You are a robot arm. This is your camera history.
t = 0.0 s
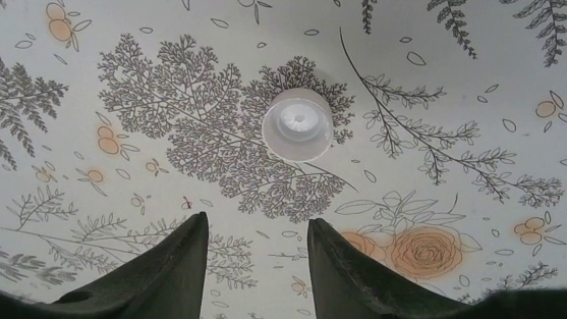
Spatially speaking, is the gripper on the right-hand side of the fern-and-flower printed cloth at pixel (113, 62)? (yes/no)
Yes.
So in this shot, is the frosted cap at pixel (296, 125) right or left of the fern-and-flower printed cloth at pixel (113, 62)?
Right.
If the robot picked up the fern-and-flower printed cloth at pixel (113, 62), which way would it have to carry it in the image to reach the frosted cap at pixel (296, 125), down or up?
Down.
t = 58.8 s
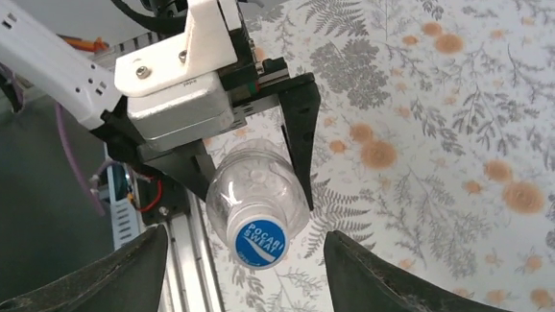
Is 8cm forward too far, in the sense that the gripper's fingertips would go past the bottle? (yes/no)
Yes.
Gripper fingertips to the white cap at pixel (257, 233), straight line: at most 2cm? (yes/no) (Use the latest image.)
No.
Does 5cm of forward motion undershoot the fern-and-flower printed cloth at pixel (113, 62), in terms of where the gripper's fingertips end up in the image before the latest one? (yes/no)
Yes.
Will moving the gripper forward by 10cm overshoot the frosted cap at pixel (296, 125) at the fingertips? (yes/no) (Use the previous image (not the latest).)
Yes.
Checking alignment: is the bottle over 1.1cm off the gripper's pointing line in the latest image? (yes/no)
Yes.
